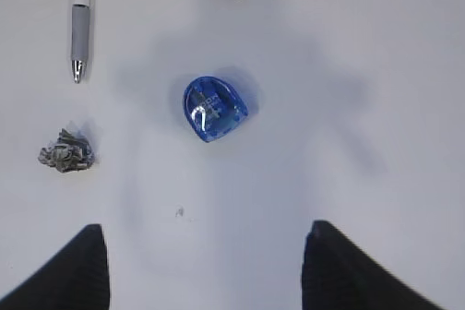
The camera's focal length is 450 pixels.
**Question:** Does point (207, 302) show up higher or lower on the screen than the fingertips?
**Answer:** In the shot, point (207, 302) appears lower than the fingertips.

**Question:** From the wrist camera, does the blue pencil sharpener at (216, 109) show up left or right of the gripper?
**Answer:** Easy: right.

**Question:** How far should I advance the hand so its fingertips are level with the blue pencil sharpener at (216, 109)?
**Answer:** Around 0.175 metres to go.

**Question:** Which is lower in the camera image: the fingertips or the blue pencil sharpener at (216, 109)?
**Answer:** In the camera image, the fingertips appear lower than the blue pencil sharpener at (216, 109).

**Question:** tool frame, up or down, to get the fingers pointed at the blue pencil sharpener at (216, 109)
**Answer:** Move the gripper down.

